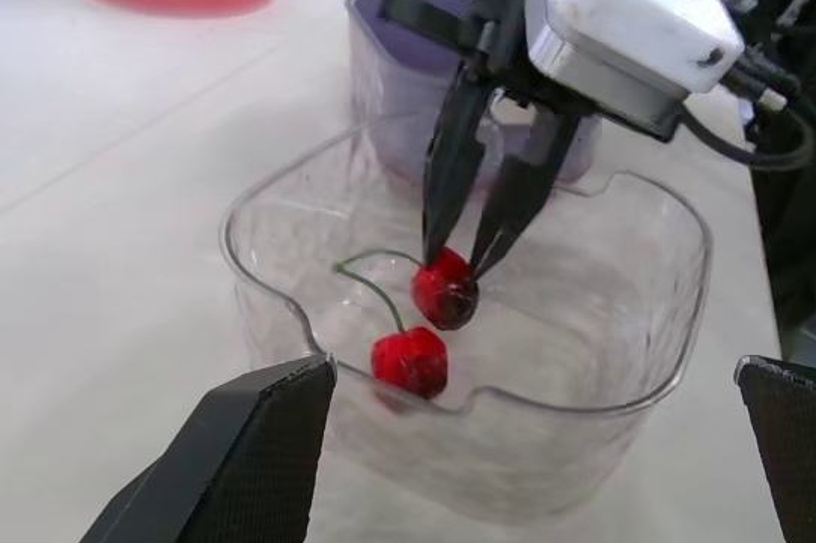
* **width (the red cherry @ (443,286)):** 0.03m.
* **distance camera to the red cherry @ (443,286):** 0.26m.
